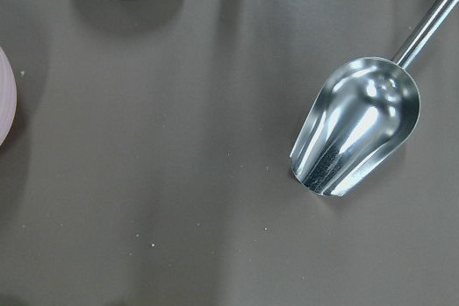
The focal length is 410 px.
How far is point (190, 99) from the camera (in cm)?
44.7
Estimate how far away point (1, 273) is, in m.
0.420
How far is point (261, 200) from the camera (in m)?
0.423
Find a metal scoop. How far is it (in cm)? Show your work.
Pixel: (362, 115)
Opposite edges: (353, 61), (415, 124)
Apparent span = √((415 - 353)² + (124 - 61)²) = 88 px
Real span ≈ 8.6 cm
Depth = focal length · real span / apparent span = 410 · 8.6 / 88 = 40.1 cm
